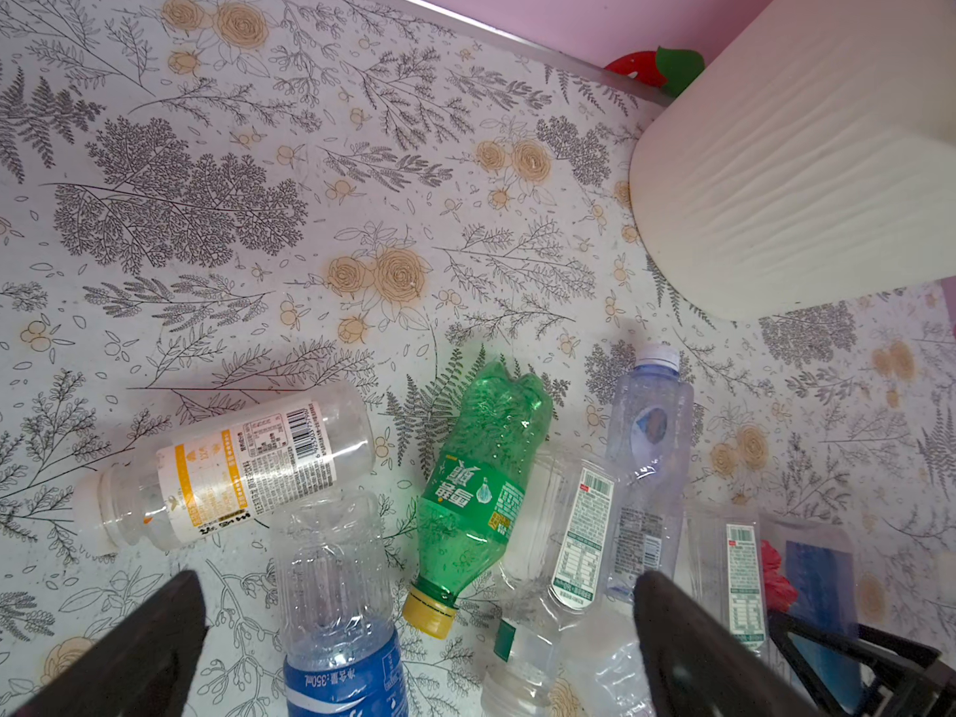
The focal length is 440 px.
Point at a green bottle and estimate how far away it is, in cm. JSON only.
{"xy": [473, 494], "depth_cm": 26.3}
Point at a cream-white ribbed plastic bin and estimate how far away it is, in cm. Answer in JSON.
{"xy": [814, 183], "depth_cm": 29.2}
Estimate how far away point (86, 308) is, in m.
0.273
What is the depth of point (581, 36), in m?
0.452
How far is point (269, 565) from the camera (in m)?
0.277
